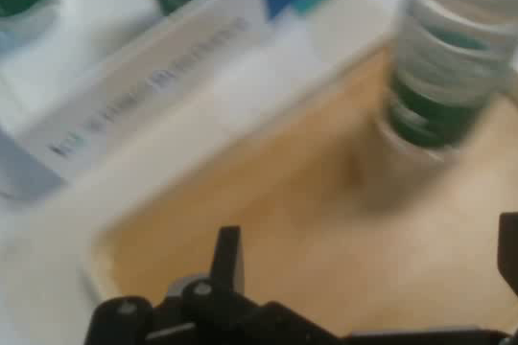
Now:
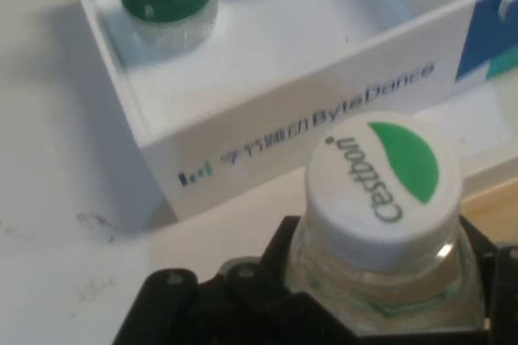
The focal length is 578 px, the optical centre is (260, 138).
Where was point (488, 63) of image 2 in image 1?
[290, 6]
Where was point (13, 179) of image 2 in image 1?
out of view
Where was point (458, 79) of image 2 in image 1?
[268, 22]
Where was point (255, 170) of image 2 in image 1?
[119, 130]
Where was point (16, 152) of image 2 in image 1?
out of view
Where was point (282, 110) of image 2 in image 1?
[125, 82]
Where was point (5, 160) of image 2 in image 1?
out of view
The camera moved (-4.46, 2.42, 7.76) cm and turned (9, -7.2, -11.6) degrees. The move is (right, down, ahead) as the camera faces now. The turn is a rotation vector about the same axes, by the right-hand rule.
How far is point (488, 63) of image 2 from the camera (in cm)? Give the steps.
In image 1: (290, 6)
Lens distortion: small
Without the rotation = (290, 6) rotated by (-9, 7.2, 11.6) degrees = (379, 113)
Parallax in x = 379 - 488 = -109 px
Pixels from centre = 379 - 260 = 119 px
Depth = (focal length * move right - pixels from centre * move ahead) / parallax = (578 * (-4.46) - 119 * 7.76) / (-109) = (-2577.88 - 923.44) / (-109) = -3501.32 / (-109) = 32.1 cm
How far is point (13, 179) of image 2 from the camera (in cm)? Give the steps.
In image 1: out of view, so can't triangulate
Depth by eye ≈ 35.0 cm
